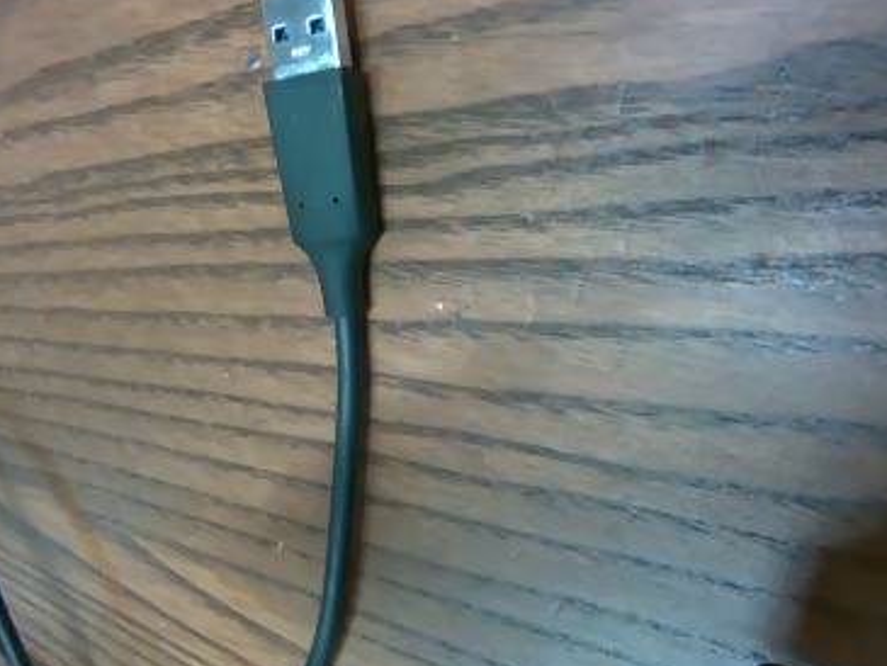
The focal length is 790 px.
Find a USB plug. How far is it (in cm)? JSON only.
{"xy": [319, 91], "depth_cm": 11.5}
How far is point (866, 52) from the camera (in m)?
0.08
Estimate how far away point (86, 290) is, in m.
0.17
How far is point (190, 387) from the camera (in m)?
0.16
